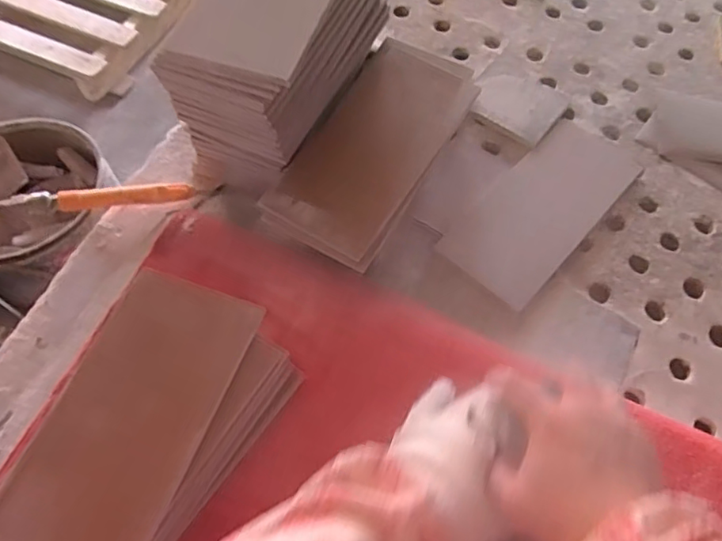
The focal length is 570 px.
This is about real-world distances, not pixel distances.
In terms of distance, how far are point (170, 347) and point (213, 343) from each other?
0.117 feet

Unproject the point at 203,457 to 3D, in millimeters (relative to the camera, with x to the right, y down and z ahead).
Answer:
(-127, 151, 470)

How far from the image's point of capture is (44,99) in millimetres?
1689

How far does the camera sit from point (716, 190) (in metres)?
0.69

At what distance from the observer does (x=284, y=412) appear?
52.5cm

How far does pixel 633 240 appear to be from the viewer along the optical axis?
0.67 meters

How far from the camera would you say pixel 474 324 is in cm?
60.8

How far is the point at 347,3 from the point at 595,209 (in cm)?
37.5

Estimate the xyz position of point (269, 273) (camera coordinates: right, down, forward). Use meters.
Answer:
(-0.094, 0.003, 0.599)

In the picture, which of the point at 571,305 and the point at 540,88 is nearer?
the point at 571,305

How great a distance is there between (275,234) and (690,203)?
508 mm

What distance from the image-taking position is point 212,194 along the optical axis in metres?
0.69

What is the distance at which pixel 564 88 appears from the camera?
0.78 meters

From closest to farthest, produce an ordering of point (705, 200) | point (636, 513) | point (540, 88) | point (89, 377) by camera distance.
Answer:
point (636, 513)
point (89, 377)
point (705, 200)
point (540, 88)

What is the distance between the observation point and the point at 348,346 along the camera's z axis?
550 mm

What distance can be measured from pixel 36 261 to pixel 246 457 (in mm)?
812

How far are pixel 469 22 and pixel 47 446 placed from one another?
0.75 meters

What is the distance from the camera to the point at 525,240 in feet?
2.19

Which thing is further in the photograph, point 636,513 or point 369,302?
point 369,302

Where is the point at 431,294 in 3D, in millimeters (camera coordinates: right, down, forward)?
(77, 27, 622)

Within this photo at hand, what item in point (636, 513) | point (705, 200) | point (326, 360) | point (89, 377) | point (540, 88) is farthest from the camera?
point (540, 88)

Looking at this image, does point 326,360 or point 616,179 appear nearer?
point 326,360

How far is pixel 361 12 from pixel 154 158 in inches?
12.07
